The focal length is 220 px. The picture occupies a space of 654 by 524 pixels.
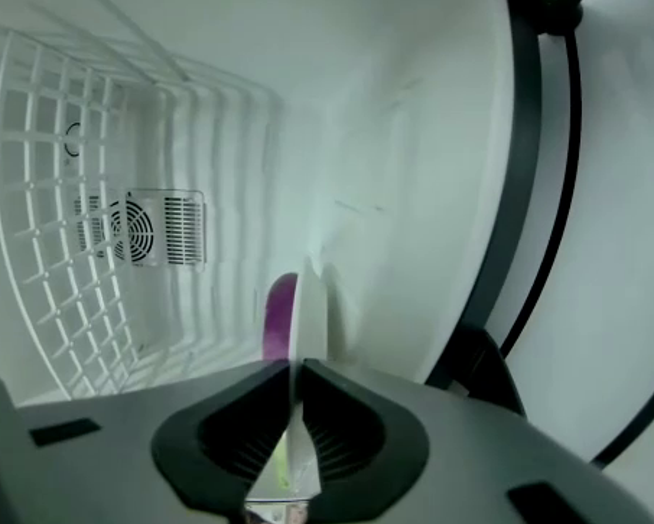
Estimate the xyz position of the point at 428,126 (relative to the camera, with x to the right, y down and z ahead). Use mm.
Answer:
(48, -62, 88)

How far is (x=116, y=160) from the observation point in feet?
0.524

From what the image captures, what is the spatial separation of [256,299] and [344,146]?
0.726 ft

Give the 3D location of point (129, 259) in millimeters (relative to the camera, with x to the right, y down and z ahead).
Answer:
(-246, -3, 208)

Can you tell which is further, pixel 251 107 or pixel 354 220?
pixel 251 107

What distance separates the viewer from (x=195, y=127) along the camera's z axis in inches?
7.71

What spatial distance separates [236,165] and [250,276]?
0.464 feet

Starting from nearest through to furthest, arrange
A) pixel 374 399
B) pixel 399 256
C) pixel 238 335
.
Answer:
pixel 374 399 < pixel 399 256 < pixel 238 335

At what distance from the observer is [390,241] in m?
0.120

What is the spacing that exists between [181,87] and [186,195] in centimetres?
12.6

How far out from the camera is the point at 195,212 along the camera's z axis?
0.232m

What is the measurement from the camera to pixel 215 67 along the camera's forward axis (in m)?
0.138

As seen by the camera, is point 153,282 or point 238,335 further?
point 238,335

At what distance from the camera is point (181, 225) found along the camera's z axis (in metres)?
0.233

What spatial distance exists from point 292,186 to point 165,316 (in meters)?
0.265

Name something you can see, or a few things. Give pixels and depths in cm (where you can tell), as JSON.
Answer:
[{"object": "plate", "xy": [308, 325]}, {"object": "vent grille", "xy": [140, 228], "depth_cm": 21.0}, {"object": "eggplant", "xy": [280, 312]}]

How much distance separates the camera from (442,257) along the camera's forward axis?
0.278 feet

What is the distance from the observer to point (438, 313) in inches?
3.35
